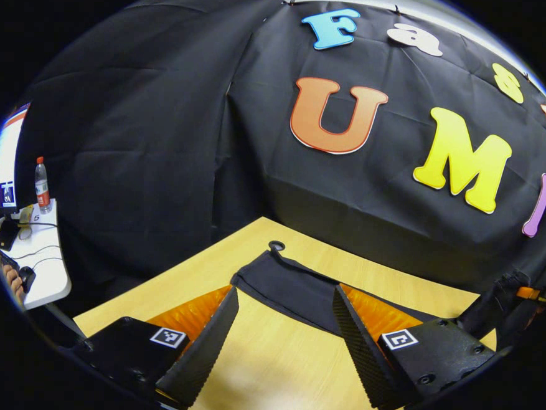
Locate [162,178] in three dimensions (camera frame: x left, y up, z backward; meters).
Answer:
(0.399, 0.110, -0.635)

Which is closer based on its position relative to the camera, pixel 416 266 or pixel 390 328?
pixel 390 328

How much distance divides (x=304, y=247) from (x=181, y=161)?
1.815 feet

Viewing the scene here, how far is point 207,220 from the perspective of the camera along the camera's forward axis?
829mm

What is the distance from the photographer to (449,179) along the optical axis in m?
0.417

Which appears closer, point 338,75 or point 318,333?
point 318,333

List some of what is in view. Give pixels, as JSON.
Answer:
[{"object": "side white desk", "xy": [41, 271]}]

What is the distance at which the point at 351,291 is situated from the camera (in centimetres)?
11.9

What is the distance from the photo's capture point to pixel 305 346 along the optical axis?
0.906 feet

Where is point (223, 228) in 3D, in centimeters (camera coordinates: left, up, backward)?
(23.6, -12.6, -91.2)

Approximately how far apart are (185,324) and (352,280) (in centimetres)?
52.8

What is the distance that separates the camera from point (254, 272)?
1.499 ft

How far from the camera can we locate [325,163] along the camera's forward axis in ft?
1.996

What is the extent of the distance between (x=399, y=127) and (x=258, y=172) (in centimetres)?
52.1

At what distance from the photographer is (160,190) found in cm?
64.5

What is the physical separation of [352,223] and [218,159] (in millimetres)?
571

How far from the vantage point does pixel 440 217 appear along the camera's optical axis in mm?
456

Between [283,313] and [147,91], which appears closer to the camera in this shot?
[283,313]
